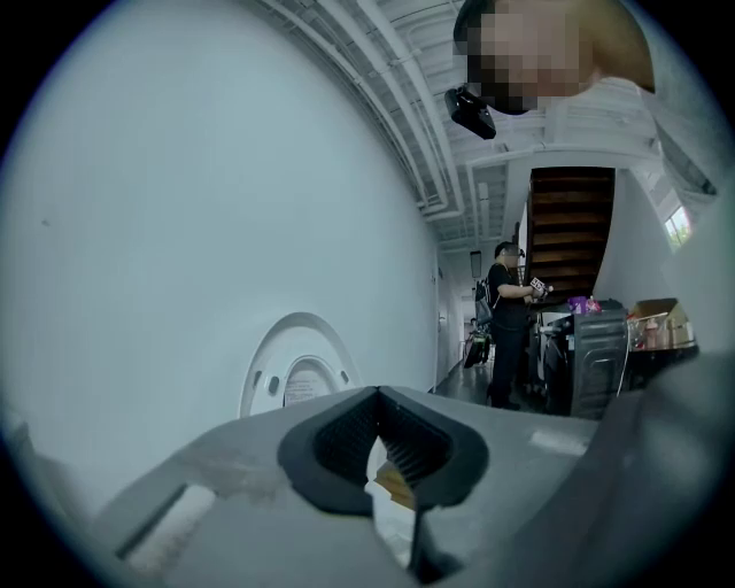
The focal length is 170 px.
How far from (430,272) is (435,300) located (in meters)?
0.408

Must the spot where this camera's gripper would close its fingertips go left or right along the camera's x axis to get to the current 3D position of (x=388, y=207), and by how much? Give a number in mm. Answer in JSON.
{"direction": "right", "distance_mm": 117}

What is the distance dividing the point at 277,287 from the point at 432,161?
1721 millimetres

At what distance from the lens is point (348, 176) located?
0.804m

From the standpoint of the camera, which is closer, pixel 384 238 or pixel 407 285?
pixel 384 238

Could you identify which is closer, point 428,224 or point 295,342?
point 295,342

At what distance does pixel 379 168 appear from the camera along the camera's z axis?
1.137 metres

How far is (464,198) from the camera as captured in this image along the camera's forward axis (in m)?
1.890

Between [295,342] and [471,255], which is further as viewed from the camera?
[471,255]

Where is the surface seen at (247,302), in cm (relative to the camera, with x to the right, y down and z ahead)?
(-31.6, 1.4, 38.6)

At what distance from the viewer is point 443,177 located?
1.509 m

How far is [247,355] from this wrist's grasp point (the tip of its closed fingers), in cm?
42.4

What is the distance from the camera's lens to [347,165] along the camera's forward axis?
79.9 centimetres

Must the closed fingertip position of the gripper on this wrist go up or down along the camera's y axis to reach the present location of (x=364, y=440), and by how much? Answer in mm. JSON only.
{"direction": "down", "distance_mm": 33}

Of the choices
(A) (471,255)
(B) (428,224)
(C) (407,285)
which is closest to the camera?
(C) (407,285)

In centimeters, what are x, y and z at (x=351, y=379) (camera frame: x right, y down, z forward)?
(-6.3, 26.4, 52.1)

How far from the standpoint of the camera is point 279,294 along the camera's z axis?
0.469m

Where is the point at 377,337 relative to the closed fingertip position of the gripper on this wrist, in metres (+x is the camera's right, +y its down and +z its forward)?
(0.021, 0.163, 0.809)

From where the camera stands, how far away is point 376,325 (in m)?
0.915

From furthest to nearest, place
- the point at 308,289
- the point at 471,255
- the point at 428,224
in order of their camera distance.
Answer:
1. the point at 471,255
2. the point at 428,224
3. the point at 308,289

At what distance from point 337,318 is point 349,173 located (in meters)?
0.760

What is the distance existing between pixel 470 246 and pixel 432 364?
2.182m

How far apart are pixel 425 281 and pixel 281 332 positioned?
1.682 metres

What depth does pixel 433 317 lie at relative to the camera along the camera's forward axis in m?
2.082

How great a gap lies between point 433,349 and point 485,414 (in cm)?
216.6

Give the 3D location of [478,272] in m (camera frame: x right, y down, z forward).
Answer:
(2.343, -0.536, 3.451)

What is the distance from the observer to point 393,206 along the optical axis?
4.183 ft
